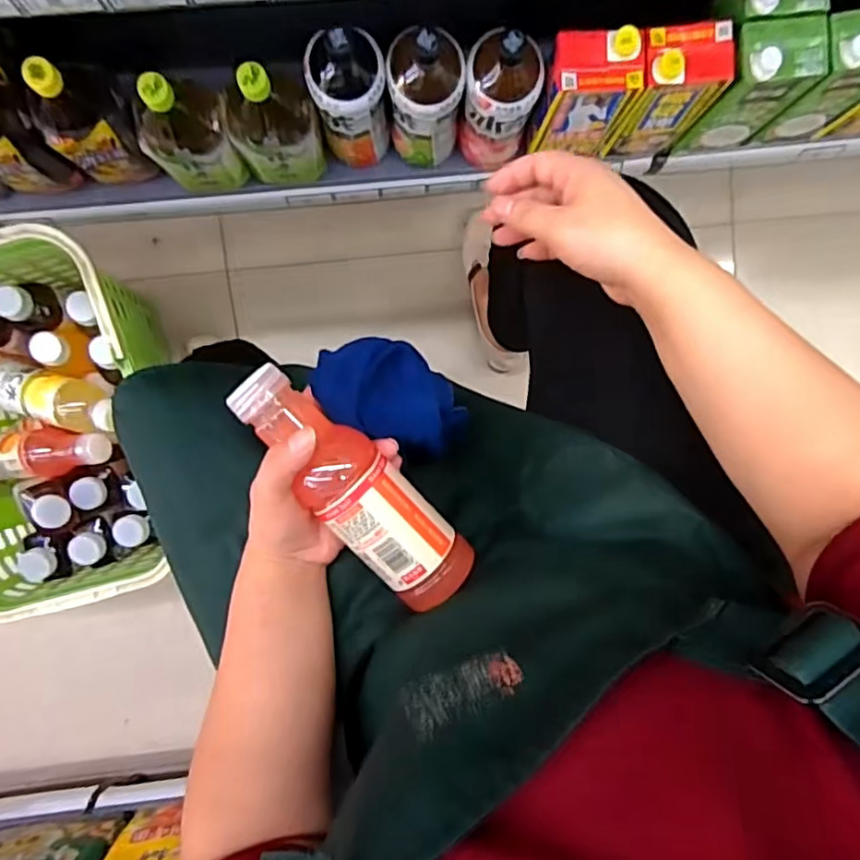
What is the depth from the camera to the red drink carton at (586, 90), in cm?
70.8
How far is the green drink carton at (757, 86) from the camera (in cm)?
71.7
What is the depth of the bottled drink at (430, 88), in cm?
70.0
